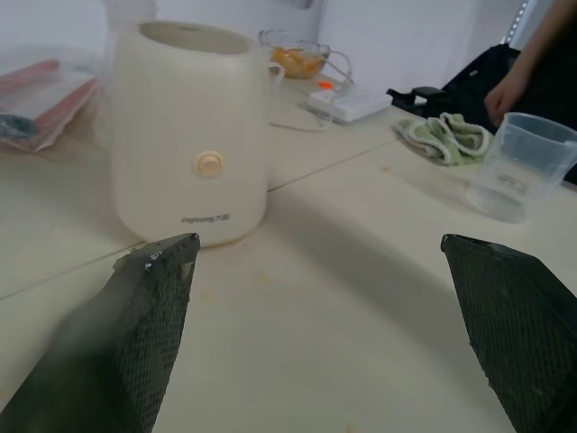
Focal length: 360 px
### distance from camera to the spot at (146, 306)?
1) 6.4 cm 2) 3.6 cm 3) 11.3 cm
1)

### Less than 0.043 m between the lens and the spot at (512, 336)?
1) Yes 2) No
2)

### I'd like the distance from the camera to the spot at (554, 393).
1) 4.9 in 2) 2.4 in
2)

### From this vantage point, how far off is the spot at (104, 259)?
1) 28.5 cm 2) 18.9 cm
1)

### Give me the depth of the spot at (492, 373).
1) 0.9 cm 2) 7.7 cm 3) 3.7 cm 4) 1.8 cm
2)

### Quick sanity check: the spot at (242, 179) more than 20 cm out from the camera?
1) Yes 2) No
1)

